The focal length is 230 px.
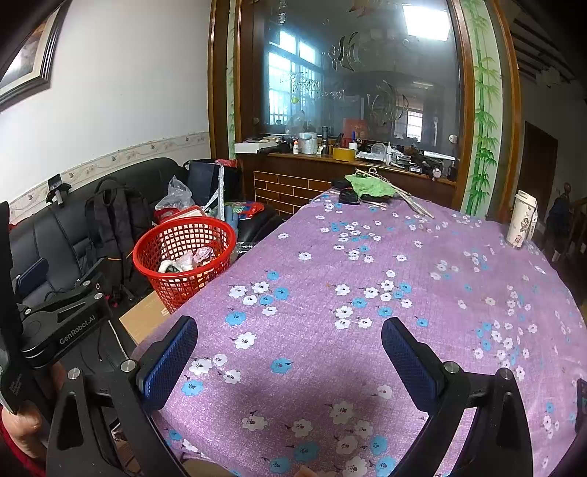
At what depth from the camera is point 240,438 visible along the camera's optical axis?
152 millimetres

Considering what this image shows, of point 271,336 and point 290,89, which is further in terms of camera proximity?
point 290,89

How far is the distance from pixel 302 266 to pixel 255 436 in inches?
11.12

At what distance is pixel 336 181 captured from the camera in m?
0.755

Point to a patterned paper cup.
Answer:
(521, 222)

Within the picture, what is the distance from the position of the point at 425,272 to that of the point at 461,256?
15.9cm

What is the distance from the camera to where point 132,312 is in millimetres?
453

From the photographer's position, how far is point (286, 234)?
48.5cm

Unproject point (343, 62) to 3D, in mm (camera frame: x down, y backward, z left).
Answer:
(-999, -842, -282)

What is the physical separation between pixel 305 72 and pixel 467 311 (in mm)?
1338

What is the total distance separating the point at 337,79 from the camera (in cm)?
90.9

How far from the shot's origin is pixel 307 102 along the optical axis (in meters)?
1.068

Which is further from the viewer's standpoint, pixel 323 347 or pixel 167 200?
pixel 167 200

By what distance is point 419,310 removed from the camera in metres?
0.293

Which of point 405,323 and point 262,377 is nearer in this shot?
point 262,377

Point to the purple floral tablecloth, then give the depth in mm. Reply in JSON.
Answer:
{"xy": [366, 264], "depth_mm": 399}

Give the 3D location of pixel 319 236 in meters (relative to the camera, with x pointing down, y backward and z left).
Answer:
(-0.037, -0.491, -0.065)

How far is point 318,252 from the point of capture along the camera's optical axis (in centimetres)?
43.4

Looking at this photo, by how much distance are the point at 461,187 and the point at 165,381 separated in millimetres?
1118
